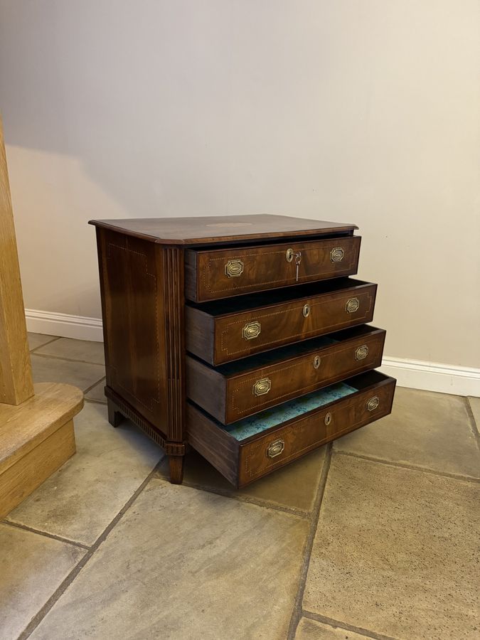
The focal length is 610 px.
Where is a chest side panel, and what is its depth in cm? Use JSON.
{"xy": [134, 323], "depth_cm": 206.9}
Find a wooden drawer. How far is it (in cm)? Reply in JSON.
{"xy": [291, 429], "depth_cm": 196.0}
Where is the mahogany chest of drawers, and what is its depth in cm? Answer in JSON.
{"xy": [238, 336], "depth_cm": 182.9}
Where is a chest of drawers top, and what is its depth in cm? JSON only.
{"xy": [222, 228], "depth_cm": 200.0}
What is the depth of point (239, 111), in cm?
273.6
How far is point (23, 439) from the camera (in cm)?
193.4
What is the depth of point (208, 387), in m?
1.870
